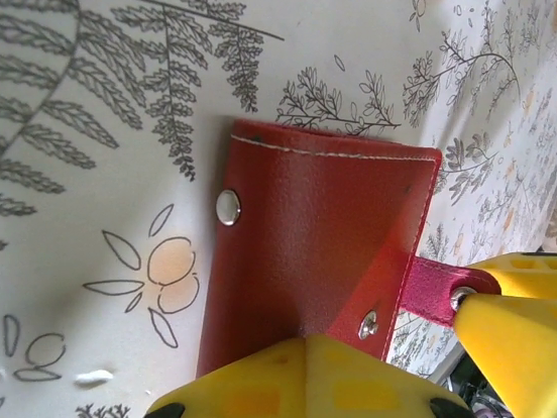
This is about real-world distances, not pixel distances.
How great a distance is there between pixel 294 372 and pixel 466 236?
0.646ft

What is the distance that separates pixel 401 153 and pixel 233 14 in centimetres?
5.3

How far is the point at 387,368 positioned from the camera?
72 millimetres

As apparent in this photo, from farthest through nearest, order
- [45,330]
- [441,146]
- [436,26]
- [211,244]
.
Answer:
1. [441,146]
2. [436,26]
3. [211,244]
4. [45,330]

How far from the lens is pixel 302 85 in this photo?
9.0 centimetres

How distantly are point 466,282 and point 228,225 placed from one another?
0.303 ft

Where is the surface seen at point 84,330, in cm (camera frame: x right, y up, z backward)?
(-3.3, -2.1, -6.8)

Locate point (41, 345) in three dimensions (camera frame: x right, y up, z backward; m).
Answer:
(-0.038, -0.022, -0.064)

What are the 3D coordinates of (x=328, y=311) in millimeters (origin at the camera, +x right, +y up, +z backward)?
(13, -26, -98)

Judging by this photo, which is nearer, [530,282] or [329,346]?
[329,346]

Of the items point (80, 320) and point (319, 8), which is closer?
point (80, 320)

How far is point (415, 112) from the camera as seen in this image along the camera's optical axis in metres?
0.14

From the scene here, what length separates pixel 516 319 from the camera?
110mm

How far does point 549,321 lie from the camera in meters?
0.10

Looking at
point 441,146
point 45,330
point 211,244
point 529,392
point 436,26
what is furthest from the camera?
point 441,146

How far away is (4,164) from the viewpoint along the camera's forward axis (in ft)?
0.17

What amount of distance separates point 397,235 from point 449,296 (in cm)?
3.7

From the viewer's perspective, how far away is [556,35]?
10.36 inches

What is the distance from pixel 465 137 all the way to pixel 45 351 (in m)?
0.18

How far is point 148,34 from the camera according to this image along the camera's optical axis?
6.2 centimetres

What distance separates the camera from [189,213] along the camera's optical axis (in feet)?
0.25

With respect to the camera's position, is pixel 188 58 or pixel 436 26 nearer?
pixel 188 58
